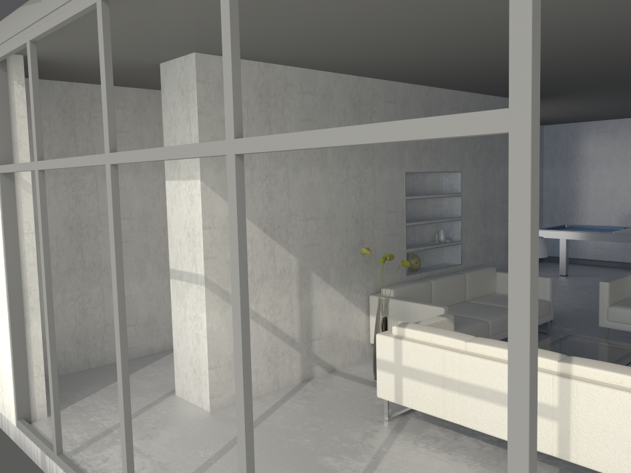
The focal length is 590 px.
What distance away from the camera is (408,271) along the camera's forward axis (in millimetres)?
5870

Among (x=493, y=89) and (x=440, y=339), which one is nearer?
(x=440, y=339)

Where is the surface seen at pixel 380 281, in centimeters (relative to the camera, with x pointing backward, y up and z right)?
(-539, -41, 59)

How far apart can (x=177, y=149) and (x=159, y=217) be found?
3613 mm

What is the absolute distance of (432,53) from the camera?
164 inches

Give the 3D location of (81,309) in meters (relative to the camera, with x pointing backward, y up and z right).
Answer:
(-5.21, -0.64, -2.05)

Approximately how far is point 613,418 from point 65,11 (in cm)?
330

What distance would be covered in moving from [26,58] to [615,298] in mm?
5424

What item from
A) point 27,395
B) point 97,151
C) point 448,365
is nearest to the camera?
point 448,365

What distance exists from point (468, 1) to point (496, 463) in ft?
8.25

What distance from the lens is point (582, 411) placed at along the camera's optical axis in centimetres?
295

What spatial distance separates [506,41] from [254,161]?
1.92 metres

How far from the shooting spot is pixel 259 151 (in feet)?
5.99

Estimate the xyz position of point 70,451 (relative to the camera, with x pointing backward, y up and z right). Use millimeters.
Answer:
(-3662, -1321, -1501)

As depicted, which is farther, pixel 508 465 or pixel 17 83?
pixel 17 83

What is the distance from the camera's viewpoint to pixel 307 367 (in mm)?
4843

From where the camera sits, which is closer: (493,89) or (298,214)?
(298,214)

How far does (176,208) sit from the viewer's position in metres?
4.34

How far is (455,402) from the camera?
353cm

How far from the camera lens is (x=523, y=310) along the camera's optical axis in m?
1.22

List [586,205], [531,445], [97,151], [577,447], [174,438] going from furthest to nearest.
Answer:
[586,205]
[97,151]
[174,438]
[577,447]
[531,445]

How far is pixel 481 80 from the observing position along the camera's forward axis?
5.42 meters

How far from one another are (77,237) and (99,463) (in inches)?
89.3
